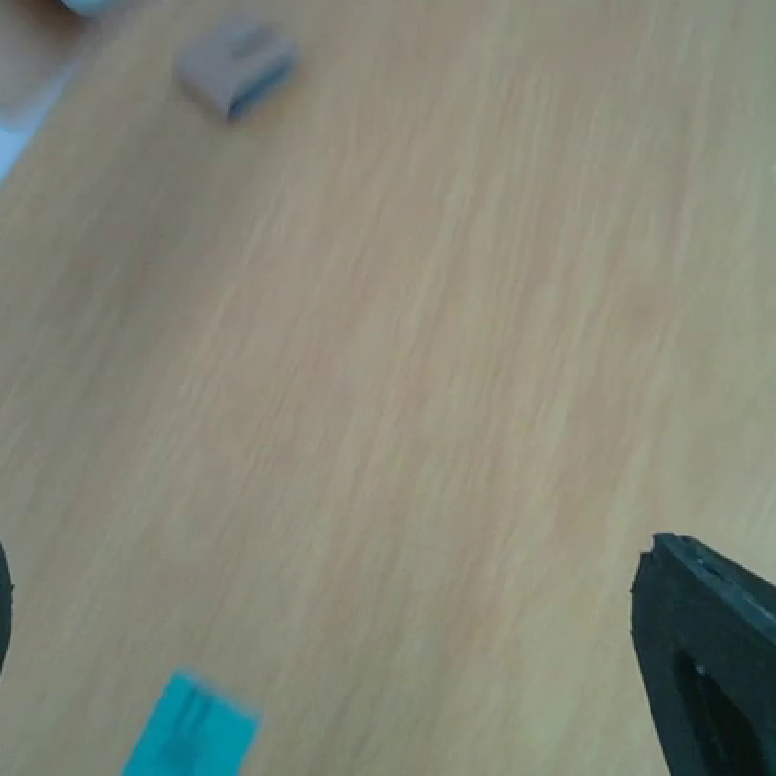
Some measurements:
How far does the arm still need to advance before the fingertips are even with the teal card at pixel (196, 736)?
0.146 m
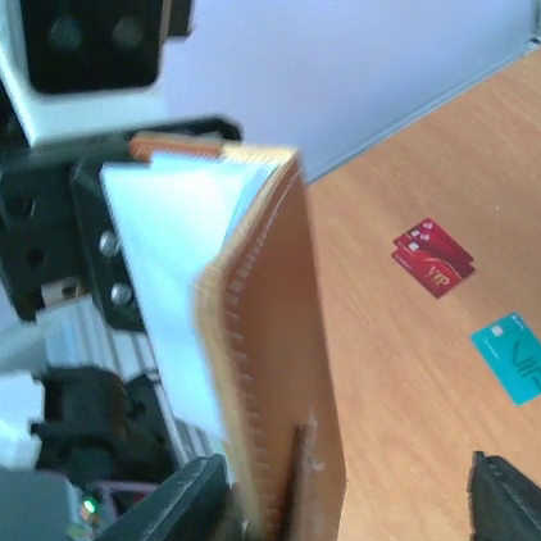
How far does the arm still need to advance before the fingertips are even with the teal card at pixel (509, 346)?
0.347 m
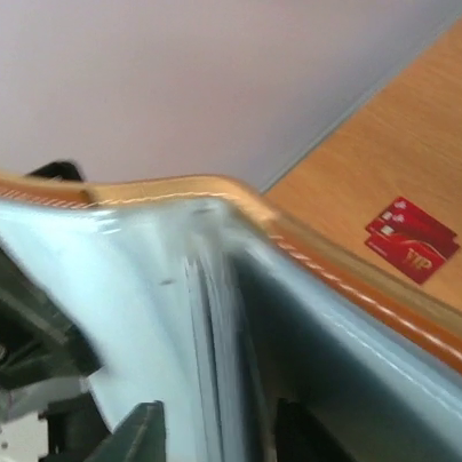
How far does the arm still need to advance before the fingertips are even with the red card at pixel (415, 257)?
0.341 m
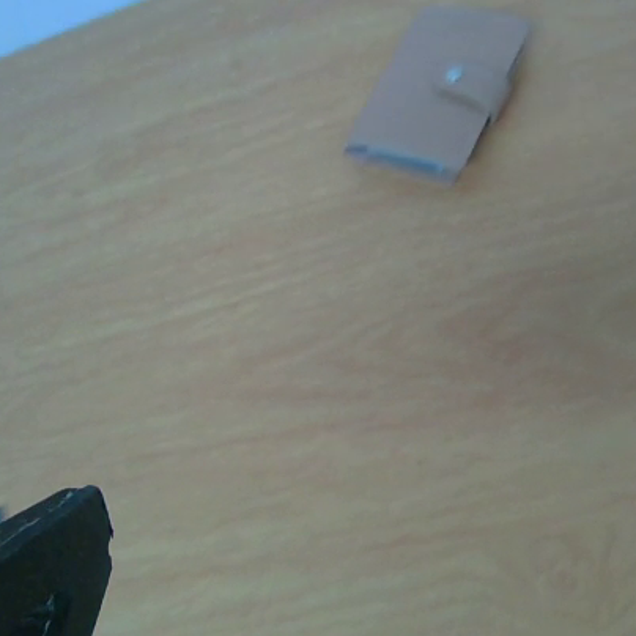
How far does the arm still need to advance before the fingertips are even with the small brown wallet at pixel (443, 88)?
0.294 m
